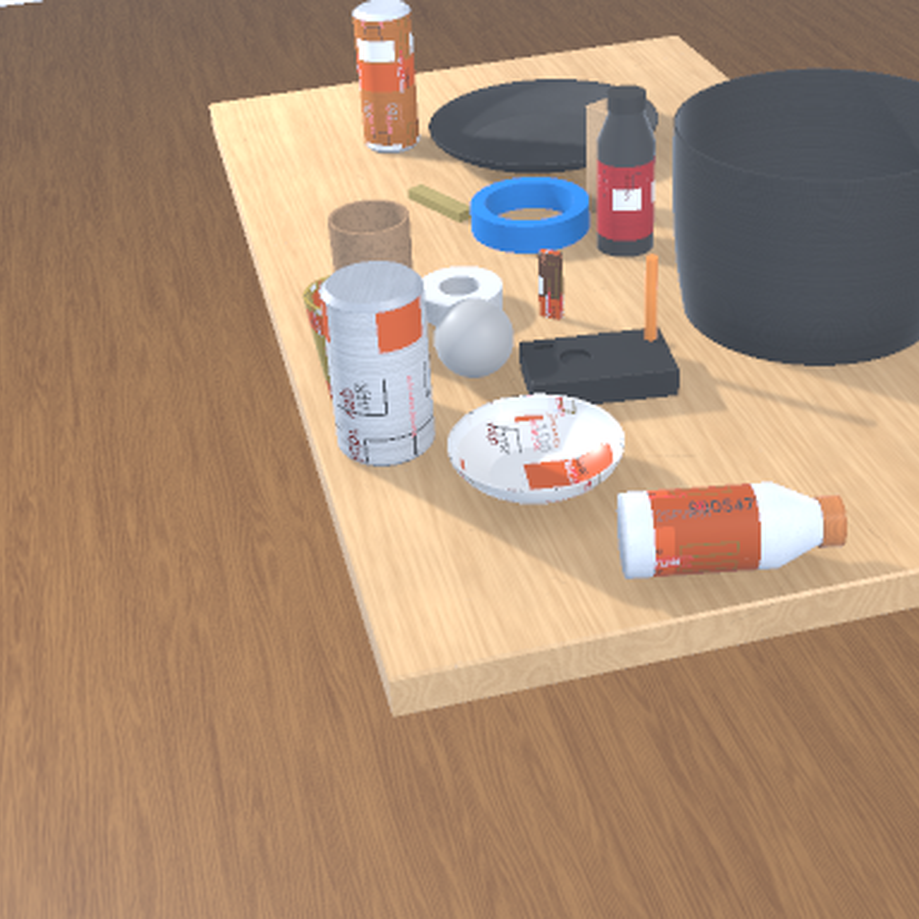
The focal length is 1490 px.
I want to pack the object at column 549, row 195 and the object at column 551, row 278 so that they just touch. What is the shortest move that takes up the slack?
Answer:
Roughly 10 cm
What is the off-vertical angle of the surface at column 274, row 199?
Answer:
Roughly 90 deg
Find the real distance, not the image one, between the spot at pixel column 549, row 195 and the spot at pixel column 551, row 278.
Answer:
Roughly 20 cm
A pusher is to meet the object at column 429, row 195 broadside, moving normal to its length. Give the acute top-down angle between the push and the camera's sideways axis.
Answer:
Roughly 37 deg
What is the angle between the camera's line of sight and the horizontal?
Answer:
Roughly 34 deg
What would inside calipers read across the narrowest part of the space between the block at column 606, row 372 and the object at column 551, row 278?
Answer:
Roughly 6 cm
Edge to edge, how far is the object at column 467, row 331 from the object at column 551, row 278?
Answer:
Roughly 6 cm
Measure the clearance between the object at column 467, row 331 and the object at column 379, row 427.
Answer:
Roughly 4 cm
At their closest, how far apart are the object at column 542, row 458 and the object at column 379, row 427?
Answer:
Roughly 2 cm
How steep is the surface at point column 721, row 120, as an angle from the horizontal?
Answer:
Roughly 89 deg
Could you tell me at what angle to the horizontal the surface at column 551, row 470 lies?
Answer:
Roughly 0 deg
